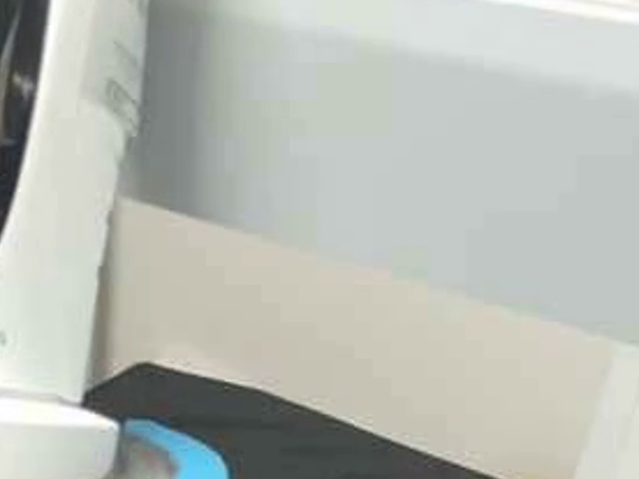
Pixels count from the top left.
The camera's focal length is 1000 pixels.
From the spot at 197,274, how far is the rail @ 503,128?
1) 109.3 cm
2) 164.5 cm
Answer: 1)
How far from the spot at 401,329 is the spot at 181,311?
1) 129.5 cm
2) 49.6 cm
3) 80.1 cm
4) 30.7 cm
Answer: 4)
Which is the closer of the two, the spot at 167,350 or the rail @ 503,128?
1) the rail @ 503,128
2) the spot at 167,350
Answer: 1)
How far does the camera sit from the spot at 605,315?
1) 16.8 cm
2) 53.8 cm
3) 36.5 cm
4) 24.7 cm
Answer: 1)
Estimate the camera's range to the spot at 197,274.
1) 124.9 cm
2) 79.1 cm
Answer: 1)
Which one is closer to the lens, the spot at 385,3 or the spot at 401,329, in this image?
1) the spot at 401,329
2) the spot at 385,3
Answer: 2)
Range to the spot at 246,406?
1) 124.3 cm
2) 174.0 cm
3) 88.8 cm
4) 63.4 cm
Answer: 1)
